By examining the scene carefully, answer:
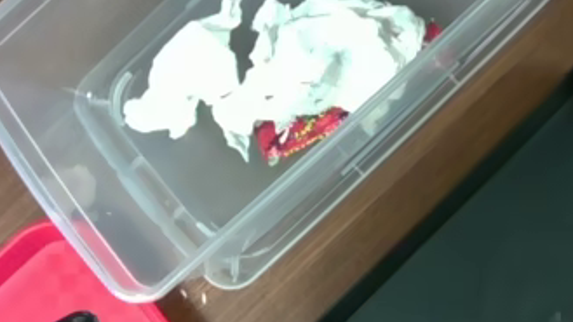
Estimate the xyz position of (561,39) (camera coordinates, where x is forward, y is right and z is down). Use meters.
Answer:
(0.337, 0.176, -0.078)

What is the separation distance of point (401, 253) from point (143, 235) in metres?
0.153

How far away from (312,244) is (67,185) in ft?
0.476

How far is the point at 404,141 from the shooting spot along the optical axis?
357 millimetres

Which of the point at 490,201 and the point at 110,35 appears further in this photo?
the point at 110,35

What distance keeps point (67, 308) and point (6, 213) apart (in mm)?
85

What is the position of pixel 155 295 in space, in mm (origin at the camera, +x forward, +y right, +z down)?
(279, -59, 62)

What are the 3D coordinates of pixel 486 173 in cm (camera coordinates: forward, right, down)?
(33.8, 12.5, 0.8)

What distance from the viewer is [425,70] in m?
0.287

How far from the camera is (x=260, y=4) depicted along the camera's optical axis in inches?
15.74

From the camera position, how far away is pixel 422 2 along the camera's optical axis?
36.6cm

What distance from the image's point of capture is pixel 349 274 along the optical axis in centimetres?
35.6

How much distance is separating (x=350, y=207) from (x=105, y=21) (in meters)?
0.203

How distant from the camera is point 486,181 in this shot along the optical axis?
0.339m

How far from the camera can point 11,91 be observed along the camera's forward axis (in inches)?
13.47

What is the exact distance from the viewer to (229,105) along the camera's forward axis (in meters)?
0.364

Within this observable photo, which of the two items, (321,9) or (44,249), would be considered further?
(44,249)

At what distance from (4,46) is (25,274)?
0.527 feet

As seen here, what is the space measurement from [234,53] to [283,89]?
43 mm

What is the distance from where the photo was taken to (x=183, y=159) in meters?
0.398
